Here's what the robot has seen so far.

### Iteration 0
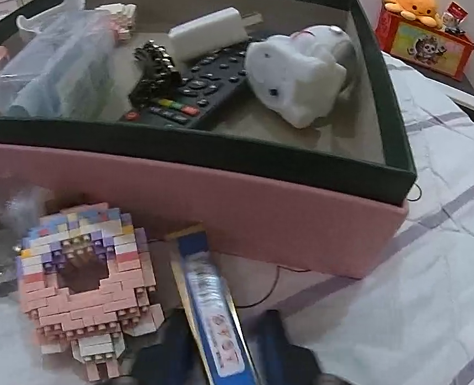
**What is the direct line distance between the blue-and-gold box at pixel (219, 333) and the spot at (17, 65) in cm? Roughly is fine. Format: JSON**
{"value_cm": 15}


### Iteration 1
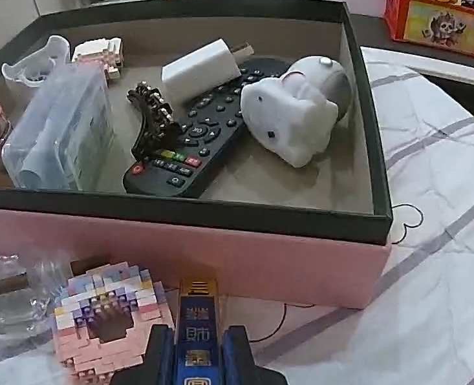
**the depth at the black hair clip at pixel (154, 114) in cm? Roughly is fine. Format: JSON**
{"value_cm": 24}

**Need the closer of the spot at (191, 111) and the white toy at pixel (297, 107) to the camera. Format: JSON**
{"value": "white toy at pixel (297, 107)"}

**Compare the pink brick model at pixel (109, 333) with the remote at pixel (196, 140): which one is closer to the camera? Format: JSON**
{"value": "pink brick model"}

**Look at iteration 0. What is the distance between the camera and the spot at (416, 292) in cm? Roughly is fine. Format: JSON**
{"value_cm": 13}


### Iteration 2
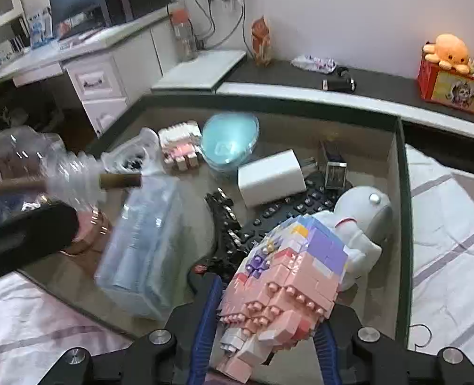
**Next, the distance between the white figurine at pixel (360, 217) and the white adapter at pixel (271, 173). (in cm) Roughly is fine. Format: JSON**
{"value_cm": 8}

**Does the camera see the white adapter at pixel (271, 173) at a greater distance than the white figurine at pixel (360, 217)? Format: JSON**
{"value": true}

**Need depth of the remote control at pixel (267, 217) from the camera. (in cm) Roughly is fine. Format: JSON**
{"value_cm": 22}


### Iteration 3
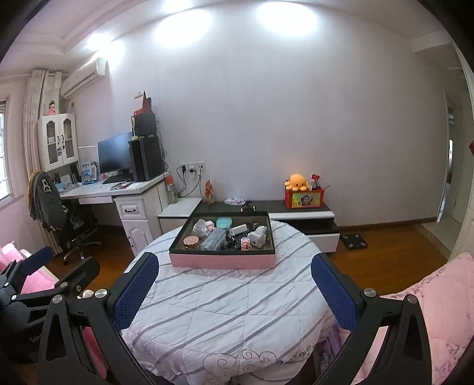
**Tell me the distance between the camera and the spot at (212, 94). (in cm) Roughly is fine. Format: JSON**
{"value_cm": 142}

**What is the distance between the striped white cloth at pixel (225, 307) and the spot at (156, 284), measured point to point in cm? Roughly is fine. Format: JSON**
{"value_cm": 19}

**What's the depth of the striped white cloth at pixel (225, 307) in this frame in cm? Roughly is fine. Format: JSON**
{"value_cm": 34}

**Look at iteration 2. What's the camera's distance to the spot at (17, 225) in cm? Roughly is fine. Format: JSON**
{"value_cm": 8}

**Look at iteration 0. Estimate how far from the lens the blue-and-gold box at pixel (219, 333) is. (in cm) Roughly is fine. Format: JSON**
{"value_cm": 10}


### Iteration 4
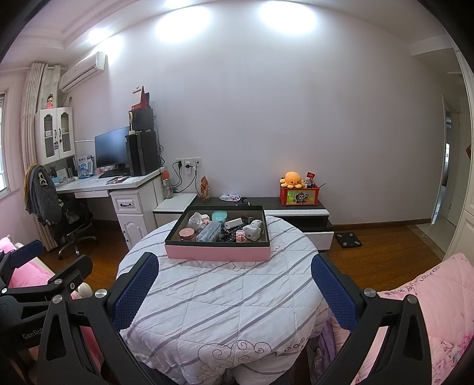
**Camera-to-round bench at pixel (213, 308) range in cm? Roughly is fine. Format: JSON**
{"value_cm": 32}

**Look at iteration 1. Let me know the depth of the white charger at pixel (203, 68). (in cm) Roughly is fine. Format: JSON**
{"value_cm": 26}

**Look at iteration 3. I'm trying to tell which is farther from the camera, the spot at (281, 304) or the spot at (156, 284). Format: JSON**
{"value": "spot at (156, 284)"}

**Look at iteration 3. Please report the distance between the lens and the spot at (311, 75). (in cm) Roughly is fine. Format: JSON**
{"value_cm": 126}

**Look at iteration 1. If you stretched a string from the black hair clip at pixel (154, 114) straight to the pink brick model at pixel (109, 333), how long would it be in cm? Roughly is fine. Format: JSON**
{"value_cm": 14}

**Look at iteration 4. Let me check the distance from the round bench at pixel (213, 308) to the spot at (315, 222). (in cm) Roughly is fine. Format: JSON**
{"value_cm": 130}

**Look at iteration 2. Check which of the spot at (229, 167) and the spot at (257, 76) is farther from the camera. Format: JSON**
{"value": "spot at (257, 76)"}

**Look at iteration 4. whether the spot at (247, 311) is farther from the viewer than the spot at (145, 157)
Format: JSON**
{"value": false}

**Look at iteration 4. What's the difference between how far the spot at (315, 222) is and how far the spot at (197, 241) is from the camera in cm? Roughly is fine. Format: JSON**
{"value_cm": 95}

